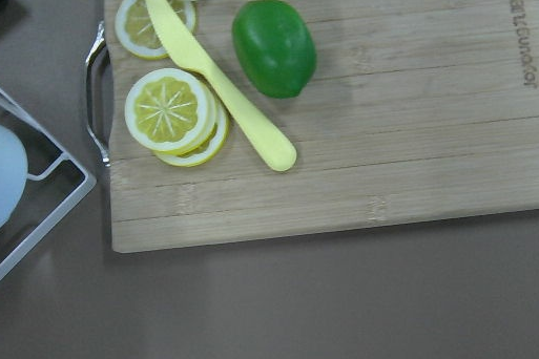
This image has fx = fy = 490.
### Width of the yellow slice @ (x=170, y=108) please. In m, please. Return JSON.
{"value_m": 0.061}

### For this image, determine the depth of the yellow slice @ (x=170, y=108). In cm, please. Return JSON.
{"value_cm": 33.5}

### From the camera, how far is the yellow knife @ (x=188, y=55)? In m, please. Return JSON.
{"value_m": 0.346}

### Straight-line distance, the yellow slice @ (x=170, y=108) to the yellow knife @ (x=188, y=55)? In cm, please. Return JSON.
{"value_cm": 4.4}

